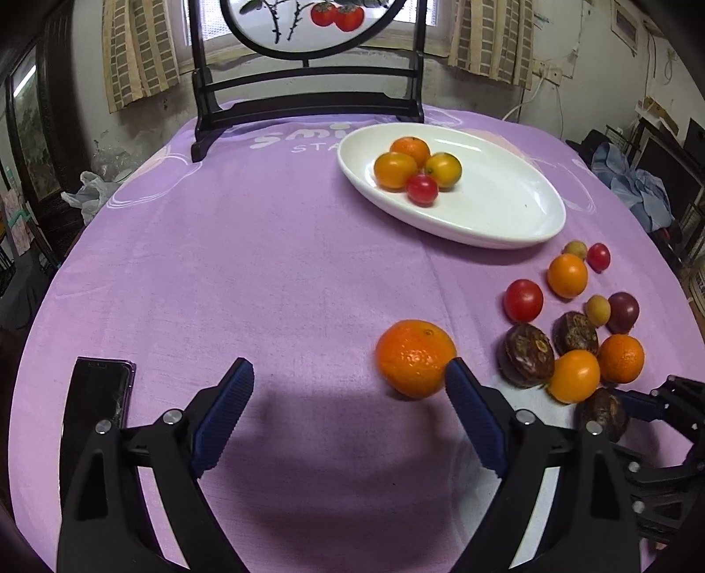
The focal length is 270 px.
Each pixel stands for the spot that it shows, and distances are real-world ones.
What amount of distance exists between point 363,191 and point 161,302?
183mm

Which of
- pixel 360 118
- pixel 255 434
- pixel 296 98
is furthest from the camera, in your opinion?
pixel 360 118

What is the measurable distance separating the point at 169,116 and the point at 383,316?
1.227m

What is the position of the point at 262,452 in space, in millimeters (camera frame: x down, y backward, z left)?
(84, -118, 44)

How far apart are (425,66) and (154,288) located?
1094mm

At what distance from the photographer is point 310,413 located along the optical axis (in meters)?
0.132

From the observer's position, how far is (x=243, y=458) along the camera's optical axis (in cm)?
11.4

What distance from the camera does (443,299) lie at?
0.178 m

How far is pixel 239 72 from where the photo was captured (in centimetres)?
70.3

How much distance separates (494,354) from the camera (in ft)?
0.501

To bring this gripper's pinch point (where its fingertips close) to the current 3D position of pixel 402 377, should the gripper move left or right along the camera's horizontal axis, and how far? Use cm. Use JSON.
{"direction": "right", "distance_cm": 2.6}

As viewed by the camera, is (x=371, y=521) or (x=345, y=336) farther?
(x=345, y=336)

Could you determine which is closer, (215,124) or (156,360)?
(156,360)

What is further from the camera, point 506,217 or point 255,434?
point 506,217

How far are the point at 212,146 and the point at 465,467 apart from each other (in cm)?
50.3

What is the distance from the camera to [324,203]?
24.2 centimetres

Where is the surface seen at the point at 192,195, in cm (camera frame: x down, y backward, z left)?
(-10.6, -25.6, 17.5)

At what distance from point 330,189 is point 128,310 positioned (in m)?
0.218

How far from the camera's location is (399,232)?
0.219m

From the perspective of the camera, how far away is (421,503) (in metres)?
0.102

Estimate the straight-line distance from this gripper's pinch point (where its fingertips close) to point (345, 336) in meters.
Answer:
0.032

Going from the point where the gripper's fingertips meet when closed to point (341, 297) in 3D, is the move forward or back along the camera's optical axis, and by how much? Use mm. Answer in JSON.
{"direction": "forward", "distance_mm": 48}

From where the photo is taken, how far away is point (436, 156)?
236 millimetres

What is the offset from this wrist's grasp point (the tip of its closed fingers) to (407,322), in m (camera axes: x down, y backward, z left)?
(-0.018, -0.007, -0.031)

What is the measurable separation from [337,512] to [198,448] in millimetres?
83

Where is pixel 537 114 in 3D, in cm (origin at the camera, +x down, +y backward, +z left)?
(-78.8, -79.4, -84.7)

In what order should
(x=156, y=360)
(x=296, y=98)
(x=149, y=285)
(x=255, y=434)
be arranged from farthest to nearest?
(x=296, y=98), (x=149, y=285), (x=156, y=360), (x=255, y=434)
